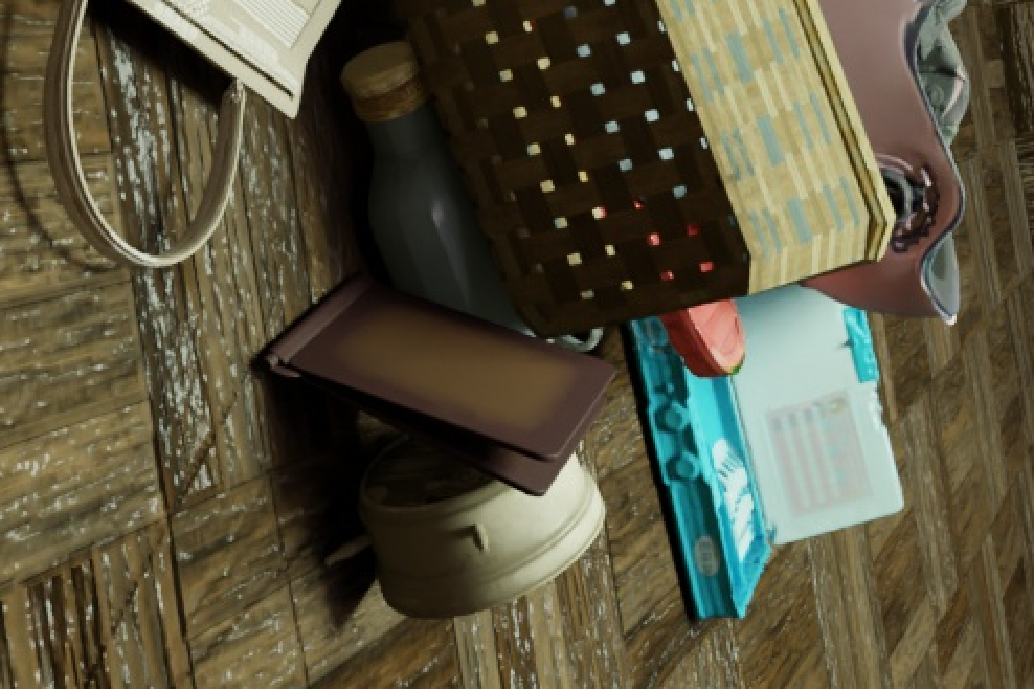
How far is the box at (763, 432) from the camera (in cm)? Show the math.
Opposite edges: (644, 319), (713, 619)
Real size ≈ 18.4 cm
Size in the image = √((713 - 644)² + (619 - 319)²) = 308 px
Focal length ≈ 1920 px
Depth = focal length × real size / size in the image = 1920 × 18.4 / 308 = 114.7 cm
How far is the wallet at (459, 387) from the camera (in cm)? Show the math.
Opposite edges: (304, 312), (581, 445)
Real size ≈ 11.7 cm
Size in the image = √((581 - 304)² + (445 - 312)²) = 307 px
Depth = focal length × real size / size in the image = 1920 × 11.7 / 307 = 73.2 cm
